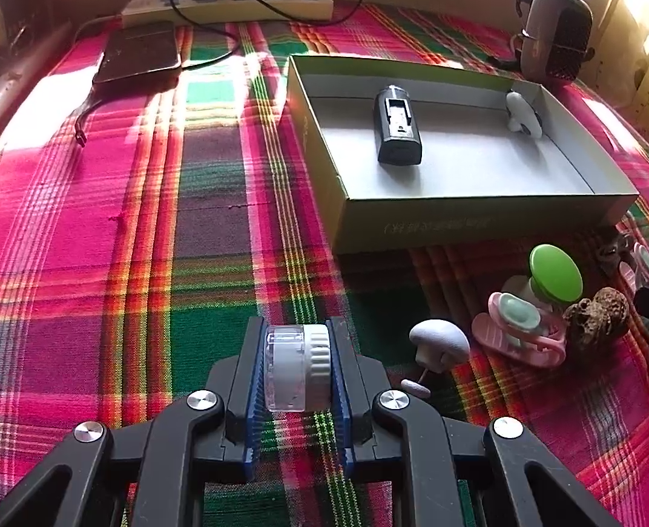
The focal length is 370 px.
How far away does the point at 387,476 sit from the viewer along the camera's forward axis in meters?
0.070

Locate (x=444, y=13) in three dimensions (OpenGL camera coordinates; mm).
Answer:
(218, 425, -515)

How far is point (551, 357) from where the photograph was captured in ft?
0.478

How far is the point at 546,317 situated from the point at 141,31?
424 mm

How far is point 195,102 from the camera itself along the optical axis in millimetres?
239

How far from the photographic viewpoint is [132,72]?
23.8cm

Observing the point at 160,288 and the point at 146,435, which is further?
the point at 160,288

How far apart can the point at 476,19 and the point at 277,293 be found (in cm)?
65.5

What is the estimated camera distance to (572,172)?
0.852 feet

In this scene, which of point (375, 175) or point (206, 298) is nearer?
point (206, 298)

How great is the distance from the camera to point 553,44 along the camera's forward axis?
0.326m

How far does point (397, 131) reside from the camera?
21.0 centimetres

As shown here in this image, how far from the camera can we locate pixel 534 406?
14.2 cm

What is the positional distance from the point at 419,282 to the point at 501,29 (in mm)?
649

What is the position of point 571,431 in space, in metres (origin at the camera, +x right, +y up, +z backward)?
(0.118, -0.081, -0.135)

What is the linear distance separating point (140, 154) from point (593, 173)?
0.342 m

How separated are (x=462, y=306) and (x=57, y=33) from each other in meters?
0.566

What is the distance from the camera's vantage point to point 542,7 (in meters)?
0.305

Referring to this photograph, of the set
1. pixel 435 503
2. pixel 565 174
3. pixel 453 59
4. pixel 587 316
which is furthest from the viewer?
pixel 453 59

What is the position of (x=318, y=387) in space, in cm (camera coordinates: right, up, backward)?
(-0.1, -3.5, -10.1)

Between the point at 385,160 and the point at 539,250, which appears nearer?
the point at 539,250

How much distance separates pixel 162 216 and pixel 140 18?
31.5 centimetres

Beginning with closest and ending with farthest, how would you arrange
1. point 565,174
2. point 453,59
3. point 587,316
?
point 587,316 → point 565,174 → point 453,59
